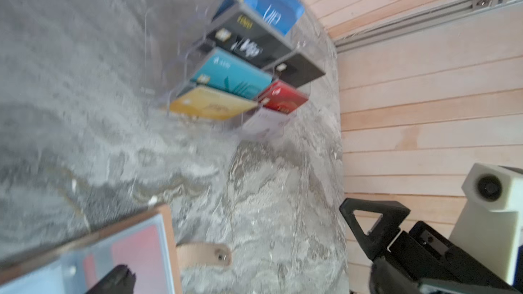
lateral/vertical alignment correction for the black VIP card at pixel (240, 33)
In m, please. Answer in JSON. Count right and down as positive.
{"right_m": -0.004, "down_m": -0.069}
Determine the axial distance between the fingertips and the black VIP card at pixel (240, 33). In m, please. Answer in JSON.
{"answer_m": 0.149}
